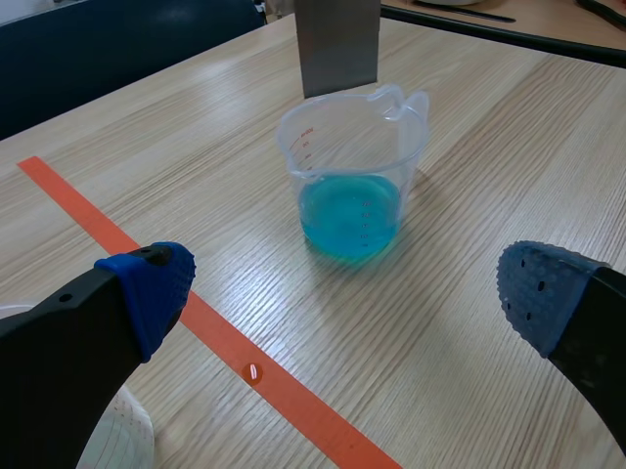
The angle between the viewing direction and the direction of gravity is 43°.
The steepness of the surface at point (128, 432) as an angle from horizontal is 83°.
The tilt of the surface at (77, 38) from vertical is 42°.
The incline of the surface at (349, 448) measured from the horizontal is 0°.
